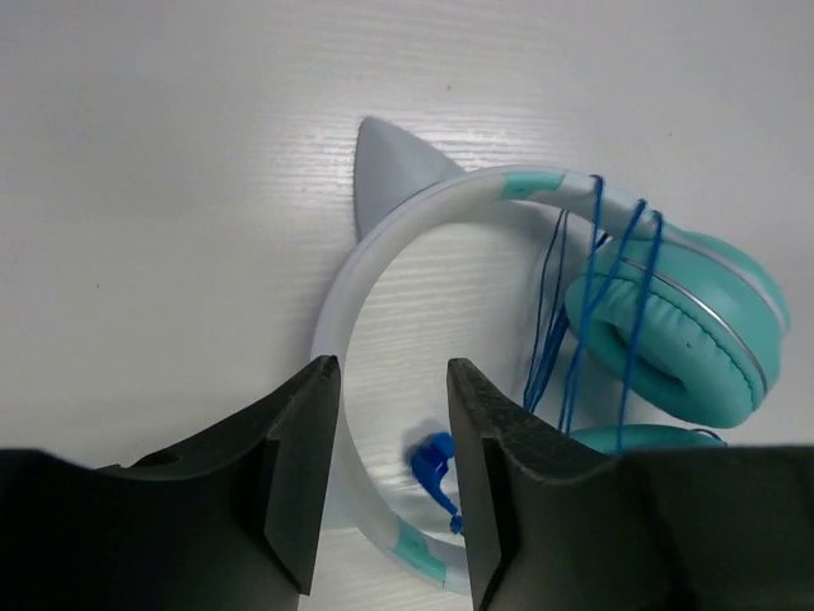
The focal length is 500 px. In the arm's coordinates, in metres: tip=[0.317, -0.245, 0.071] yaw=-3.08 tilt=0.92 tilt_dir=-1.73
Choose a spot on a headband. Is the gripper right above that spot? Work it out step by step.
Headband: pixel (382, 236)
Spot straight below the gripper: (355, 352)
Gap right in the picture: about 0.008 m
Gap up in the picture: about 0.047 m
Picture right, in the arm's axes = (cos(yaw), sin(yaw)) = (cos(-3.08), sin(-3.08)) = (-0.998, -0.062)
Picture up, in the arm's axes = (-sin(yaw), cos(yaw)) = (0.062, -0.998)
Move = gap right * picture right + gap up * picture up = 0.008 * (-0.998, -0.062) + 0.047 * (0.062, -0.998) = (-0.005, -0.047) m
Goal = tip + move = (0.317, -0.245) + (-0.005, -0.047) = (0.312, -0.292) m
Length of the move = sqrt((-0.005)^2 + (-0.047)^2) = 0.047 m
Lined up (within 0.02 m)? 0.047 >= 0.02, so no
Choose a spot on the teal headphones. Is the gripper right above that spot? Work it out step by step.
Teal headphones: pixel (673, 339)
Spot straight below the gripper: (355, 352)
Gap right in the picture: about 0.108 m
Gap up in the picture: about 0.006 m
Picture right, in the arm's axes = (cos(yaw), sin(yaw)) = (cos(-3.08), sin(-3.08)) = (-0.998, -0.062)
Picture up, in the arm's axes = (-sin(yaw), cos(yaw)) = (0.062, -0.998)
Move = gap right * picture right + gap up * picture up = 0.108 * (-0.998, -0.062) + 0.006 * (0.062, -0.998) = (-0.107, -0.013) m
Goal = tip + move = (0.317, -0.245) + (-0.107, -0.013) = (0.210, -0.258) m
Length of the move = sqrt((-0.107)^2 + (-0.013)^2) = 0.108 m
Lined up (within 0.02 m)? 0.108 >= 0.02, so no
